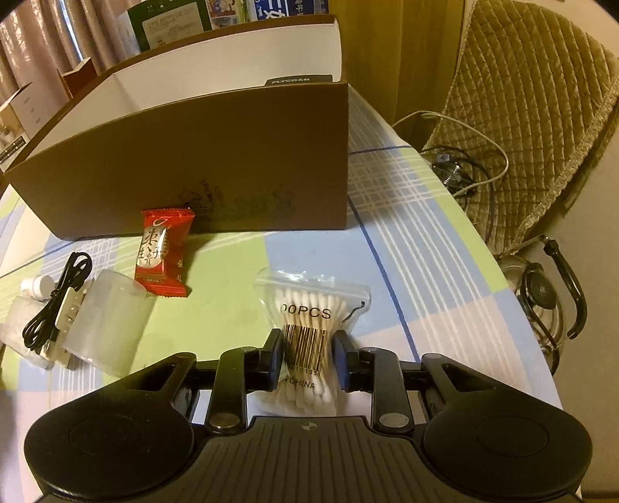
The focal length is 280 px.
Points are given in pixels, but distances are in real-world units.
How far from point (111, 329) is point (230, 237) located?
0.393 ft

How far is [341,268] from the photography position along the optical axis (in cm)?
20.0

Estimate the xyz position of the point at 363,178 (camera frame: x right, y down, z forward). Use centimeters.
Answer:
(4.8, -8.0, 24.9)

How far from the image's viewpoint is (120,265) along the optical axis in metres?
0.225

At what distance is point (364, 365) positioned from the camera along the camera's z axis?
95mm

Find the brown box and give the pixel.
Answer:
(217, 166)

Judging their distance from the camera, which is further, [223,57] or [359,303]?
[223,57]

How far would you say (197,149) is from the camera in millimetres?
155

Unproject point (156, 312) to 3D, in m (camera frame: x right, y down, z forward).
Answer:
(-0.115, 0.034, 0.195)

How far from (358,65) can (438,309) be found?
0.659m

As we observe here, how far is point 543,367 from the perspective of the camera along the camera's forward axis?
13.9 cm

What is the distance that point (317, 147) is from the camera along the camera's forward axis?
153 millimetres

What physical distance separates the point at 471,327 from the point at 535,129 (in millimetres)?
529

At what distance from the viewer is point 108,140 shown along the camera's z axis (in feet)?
0.470

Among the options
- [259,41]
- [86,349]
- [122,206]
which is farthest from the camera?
[259,41]

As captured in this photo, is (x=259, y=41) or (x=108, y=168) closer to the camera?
(x=108, y=168)

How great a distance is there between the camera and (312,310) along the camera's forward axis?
14.5 cm

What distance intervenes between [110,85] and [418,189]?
445 mm
